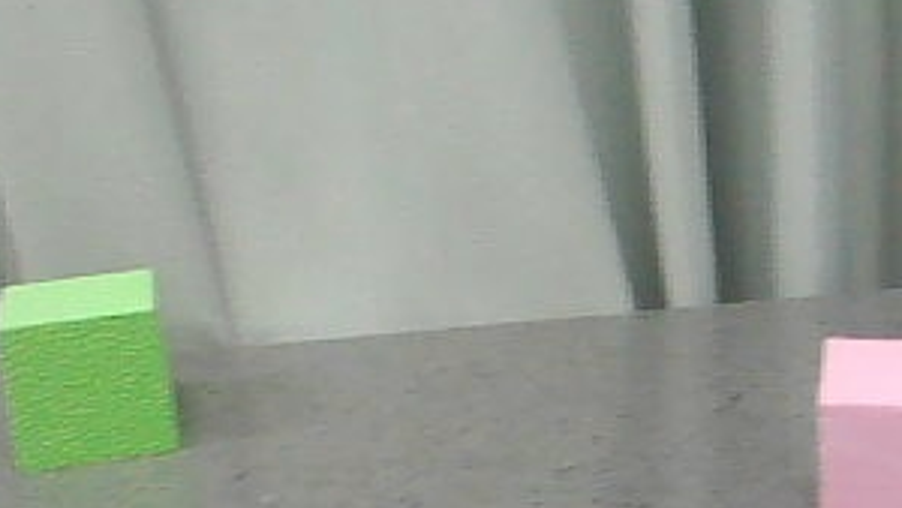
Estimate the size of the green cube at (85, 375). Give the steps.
Real size ≈ 7.6 cm
Edges: (70, 280), (99, 461)
Apparent size = sqrt((99 - 70)^2 + (461 - 280)^2) = 183 px
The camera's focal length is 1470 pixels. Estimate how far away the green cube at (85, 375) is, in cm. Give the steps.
Distance = focal length * real size / apparent size = 1470 * 7.6 / 183 = 61.0 cm
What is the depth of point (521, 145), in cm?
69.6
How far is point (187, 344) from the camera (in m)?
0.706
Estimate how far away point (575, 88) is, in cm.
70.0
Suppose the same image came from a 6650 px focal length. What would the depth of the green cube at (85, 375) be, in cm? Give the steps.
Distance = focal length * real size / apparent size = 6650 * 7.6 / 183 = 276.2 cm
